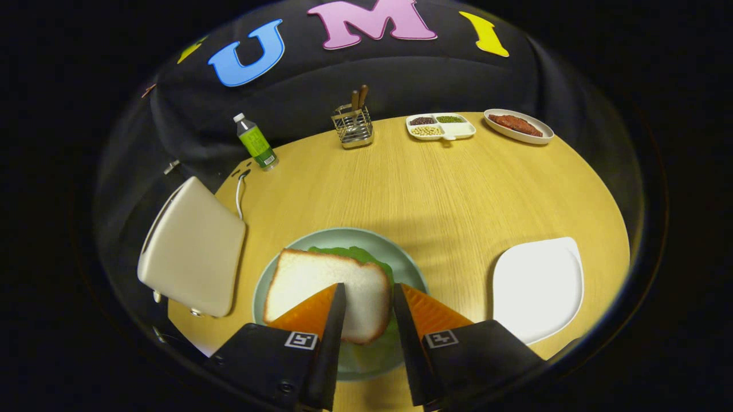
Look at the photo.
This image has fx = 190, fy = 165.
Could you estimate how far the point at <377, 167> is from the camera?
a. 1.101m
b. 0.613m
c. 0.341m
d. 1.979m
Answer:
c.
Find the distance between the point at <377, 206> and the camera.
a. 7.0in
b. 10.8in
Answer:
b.
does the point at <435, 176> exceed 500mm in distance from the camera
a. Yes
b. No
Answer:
b.
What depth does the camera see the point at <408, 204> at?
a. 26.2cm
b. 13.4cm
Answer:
a.
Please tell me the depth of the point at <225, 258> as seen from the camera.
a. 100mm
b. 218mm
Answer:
b.
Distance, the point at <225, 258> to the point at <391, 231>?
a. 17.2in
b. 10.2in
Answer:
b.
